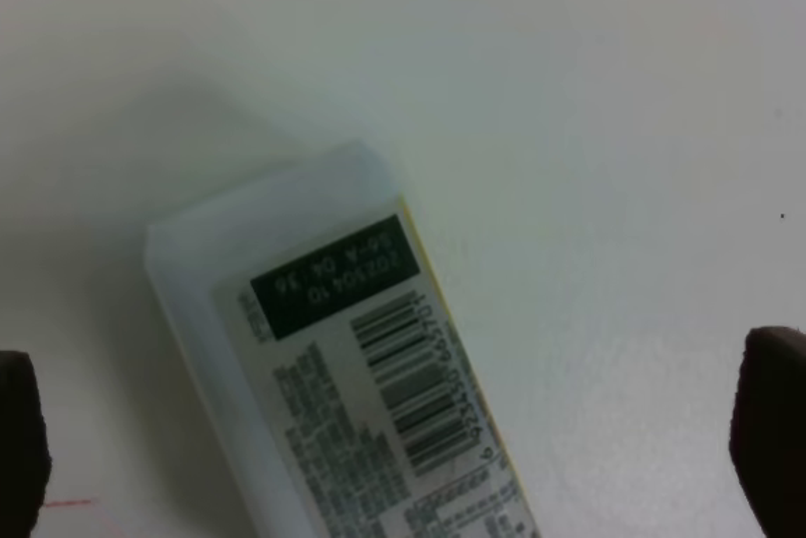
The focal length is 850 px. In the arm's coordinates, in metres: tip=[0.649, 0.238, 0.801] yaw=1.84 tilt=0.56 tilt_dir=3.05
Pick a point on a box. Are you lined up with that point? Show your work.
Box: at (344, 397)
Where the gripper would land: (378, 396)
Offset right in the image ~ -0.005 m
Offset up in the image ~ 0.000 m
Image right, in the arm's axes = (cos(yaw), sin(yaw)) = (cos(1.84), sin(1.84)) = (-0.266, 0.964)
Image up, in the arm's axes = (-sin(yaw), cos(yaw)) = (-0.964, -0.266)
Move = offset right * image right + offset up * image up = -0.005 * (-0.266, 0.964) + 0.000 * (-0.964, -0.266) = (0.001, -0.005) m
New position = tip + move = (0.649, 0.238) + (0.001, -0.005) = (0.650, 0.233) m
Distance to move = sqrt(0.001**2 + (-0.005)**2) = 0.005 m
Lined up (within 0.02 m)? 0.005 < 0.02, so yes
